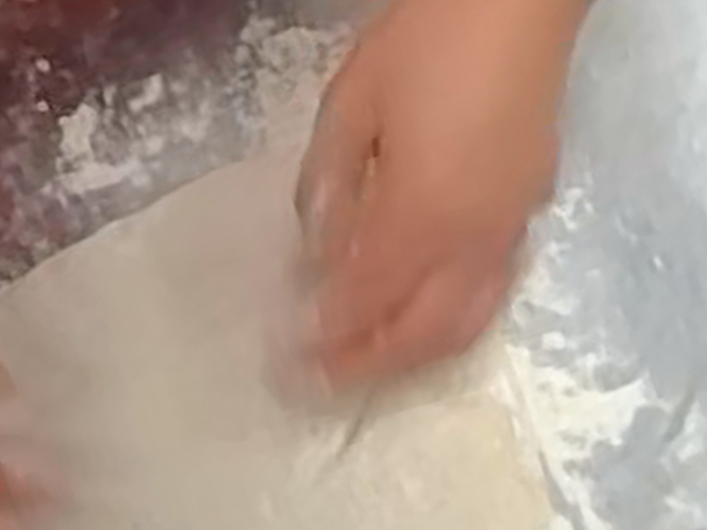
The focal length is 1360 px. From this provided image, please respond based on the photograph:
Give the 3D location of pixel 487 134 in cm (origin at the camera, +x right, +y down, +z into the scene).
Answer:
(3.8, -3.7, 40.3)

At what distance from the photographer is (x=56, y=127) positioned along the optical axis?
516 mm

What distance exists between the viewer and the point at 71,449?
0.460 meters

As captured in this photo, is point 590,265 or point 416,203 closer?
point 416,203

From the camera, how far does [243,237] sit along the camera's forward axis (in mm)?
502

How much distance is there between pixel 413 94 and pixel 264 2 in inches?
5.97

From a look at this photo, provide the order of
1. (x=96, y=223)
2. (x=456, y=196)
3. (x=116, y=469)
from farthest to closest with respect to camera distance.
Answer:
1. (x=96, y=223)
2. (x=116, y=469)
3. (x=456, y=196)

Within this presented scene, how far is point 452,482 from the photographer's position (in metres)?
0.469

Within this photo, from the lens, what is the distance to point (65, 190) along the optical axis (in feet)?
1.668

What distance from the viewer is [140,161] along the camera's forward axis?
51.6 centimetres

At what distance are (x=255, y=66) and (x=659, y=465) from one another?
0.212 m

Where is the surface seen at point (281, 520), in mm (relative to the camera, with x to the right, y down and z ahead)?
(-24, 86, 459)

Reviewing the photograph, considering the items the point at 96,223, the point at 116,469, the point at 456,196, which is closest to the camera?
the point at 456,196

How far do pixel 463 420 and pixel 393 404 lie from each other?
0.082ft

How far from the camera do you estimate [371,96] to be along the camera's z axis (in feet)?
1.361

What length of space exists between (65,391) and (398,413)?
0.117m

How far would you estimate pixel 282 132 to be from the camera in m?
0.527

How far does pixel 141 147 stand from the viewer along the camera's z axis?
518 millimetres

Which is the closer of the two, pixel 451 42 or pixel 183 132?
pixel 451 42

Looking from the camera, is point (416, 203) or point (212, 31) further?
point (212, 31)

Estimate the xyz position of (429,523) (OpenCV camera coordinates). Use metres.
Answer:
(0.026, 0.088, 0.463)

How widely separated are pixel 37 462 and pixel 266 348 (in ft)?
0.294

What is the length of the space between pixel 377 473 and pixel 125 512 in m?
0.087
